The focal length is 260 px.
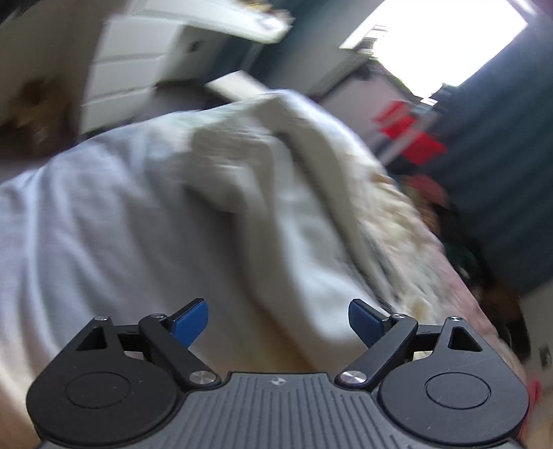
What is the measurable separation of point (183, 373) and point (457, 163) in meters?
1.786

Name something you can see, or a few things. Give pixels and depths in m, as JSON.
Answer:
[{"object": "bed", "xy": [408, 221], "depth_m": 0.580}]

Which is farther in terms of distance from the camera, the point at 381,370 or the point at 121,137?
the point at 121,137

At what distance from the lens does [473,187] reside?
4.387 ft

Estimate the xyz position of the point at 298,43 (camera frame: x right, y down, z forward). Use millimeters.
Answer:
(128, -1381, 1434)

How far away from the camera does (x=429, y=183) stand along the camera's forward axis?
133.1 cm

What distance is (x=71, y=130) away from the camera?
0.853 metres

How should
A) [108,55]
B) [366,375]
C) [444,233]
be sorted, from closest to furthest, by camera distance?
[366,375], [108,55], [444,233]

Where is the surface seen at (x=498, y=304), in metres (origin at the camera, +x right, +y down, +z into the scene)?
(1.513, 0.447, 1.291)

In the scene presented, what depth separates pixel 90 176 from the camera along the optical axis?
0.574 ft

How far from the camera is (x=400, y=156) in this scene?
1401 mm

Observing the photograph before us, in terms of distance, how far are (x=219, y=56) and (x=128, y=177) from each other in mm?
1904

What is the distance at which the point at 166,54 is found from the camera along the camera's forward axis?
0.828 m

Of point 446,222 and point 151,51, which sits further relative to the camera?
point 446,222

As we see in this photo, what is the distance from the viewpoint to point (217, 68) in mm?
1602

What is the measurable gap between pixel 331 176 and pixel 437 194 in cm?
136.3

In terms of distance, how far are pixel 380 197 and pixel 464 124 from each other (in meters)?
1.253

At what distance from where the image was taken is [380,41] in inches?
50.20
